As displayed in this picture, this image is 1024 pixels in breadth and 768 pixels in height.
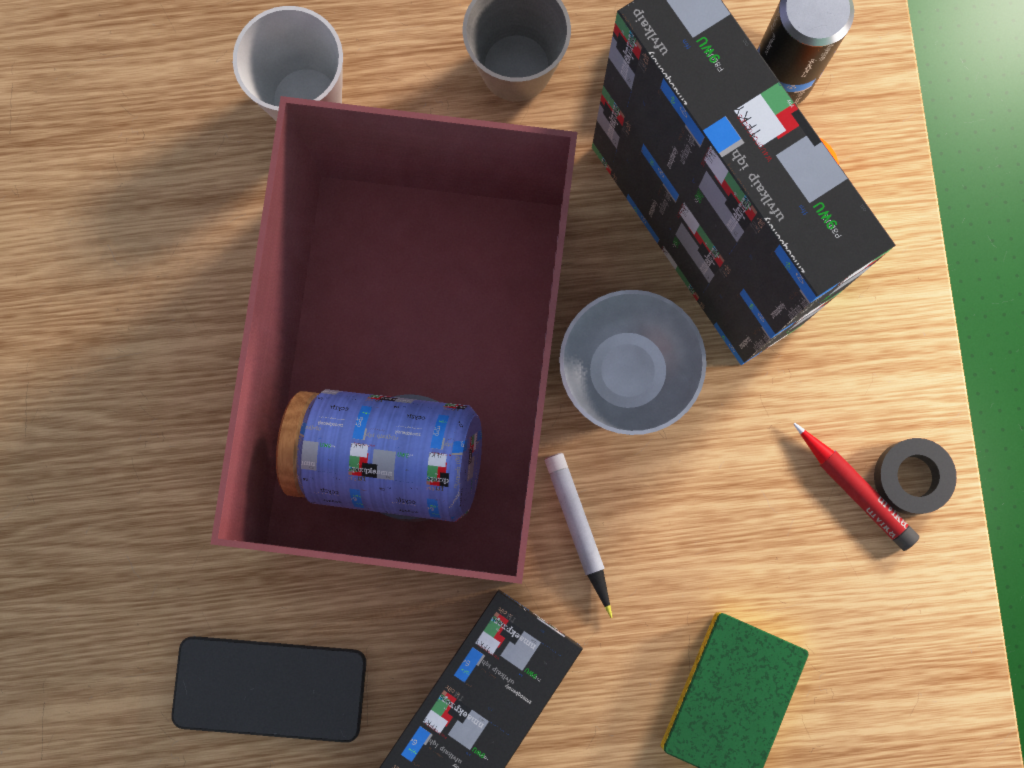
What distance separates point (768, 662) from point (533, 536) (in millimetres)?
197

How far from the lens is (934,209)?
104.8 cm

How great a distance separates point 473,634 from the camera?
933 millimetres

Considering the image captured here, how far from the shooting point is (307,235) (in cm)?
102.0

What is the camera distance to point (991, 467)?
167.4 centimetres

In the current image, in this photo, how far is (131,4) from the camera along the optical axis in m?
1.07

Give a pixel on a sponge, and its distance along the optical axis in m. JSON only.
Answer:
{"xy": [734, 697], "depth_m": 0.969}

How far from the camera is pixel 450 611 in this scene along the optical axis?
1004 mm

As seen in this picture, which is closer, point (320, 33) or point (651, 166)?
point (651, 166)

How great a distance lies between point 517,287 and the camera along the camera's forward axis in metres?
1.04

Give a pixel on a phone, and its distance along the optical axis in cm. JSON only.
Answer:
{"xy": [269, 689], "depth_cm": 98.8}

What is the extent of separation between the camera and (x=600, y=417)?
1.00 metres

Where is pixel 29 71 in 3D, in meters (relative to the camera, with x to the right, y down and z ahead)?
(-0.388, -0.252, 1.064)

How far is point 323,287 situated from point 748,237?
36.4 cm

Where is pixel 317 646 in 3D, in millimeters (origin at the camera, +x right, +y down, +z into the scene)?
(-147, 198, 996)

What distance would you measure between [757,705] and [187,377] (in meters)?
0.50

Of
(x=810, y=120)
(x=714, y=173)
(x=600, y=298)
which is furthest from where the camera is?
(x=810, y=120)

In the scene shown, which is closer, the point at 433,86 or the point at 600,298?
the point at 600,298

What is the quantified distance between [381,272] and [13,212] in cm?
29.7
